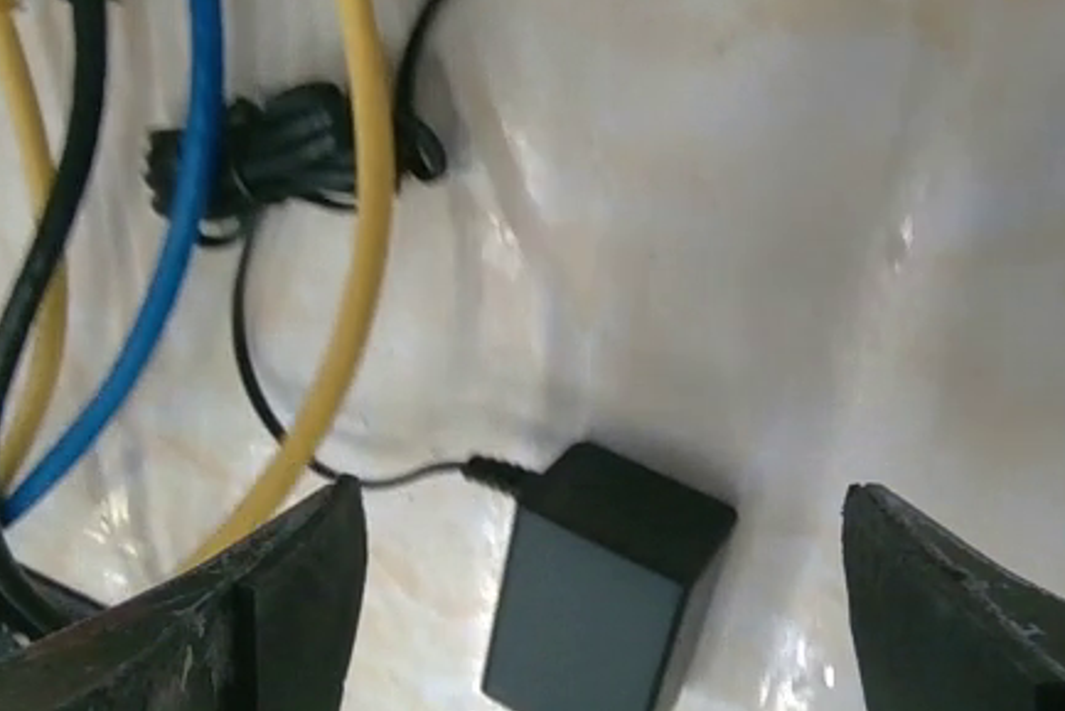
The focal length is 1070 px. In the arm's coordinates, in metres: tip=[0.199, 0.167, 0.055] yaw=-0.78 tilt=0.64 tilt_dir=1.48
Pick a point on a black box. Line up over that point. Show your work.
Black box: at (618, 530)
Where the gripper would land: (717, 383)
Gap right in the picture ~ -0.010 m
Gap up in the picture ~ -0.023 m
Picture right, in the arm's axes = (cos(yaw), sin(yaw)) = (cos(-0.78), sin(-0.78)) = (0.711, -0.703)
Picture up, in the arm's axes = (-sin(yaw), cos(yaw)) = (0.703, 0.711)
Move = gap right * picture right + gap up * picture up = -0.010 * (0.711, -0.703) + (-0.023) * (0.703, 0.711) = (-0.023, -0.009) m
New position = tip + move = (0.199, 0.167) + (-0.023, -0.009) = (0.176, 0.158) m
Length of the move = sqrt((-0.023)**2 + (-0.009)**2) = 0.025 m
Lined up already (within 0.02 m)? 0.025 >= 0.02, so no
